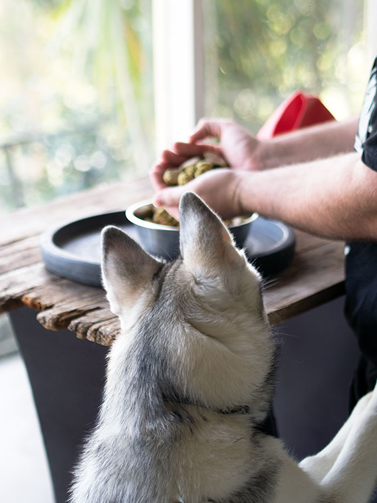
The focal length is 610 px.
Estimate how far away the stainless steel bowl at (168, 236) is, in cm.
127.2
